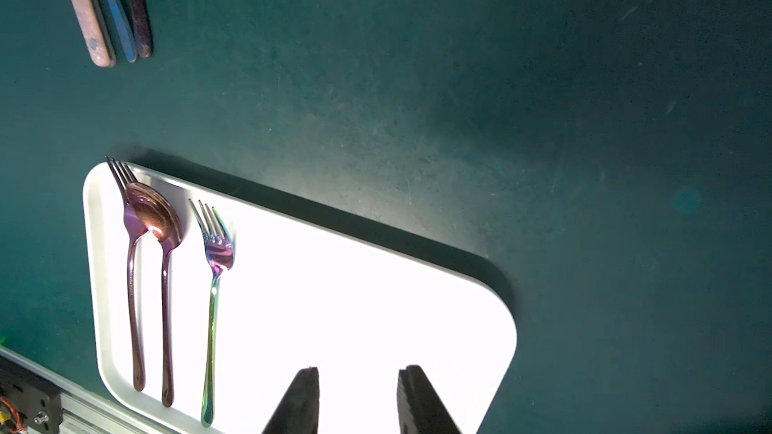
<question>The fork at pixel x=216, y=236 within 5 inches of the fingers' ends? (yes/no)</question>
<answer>No</answer>
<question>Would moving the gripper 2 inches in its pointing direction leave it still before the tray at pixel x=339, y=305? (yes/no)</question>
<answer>Yes</answer>
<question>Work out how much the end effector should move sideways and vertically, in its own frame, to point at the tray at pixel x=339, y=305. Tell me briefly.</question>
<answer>The gripper should go 0.5 inches left and 2.0 inches down.</answer>
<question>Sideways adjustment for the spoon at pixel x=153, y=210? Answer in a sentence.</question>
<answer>I need to move sideways to line up with the spoon at pixel x=153, y=210, and the move is 5.5 inches left.</answer>
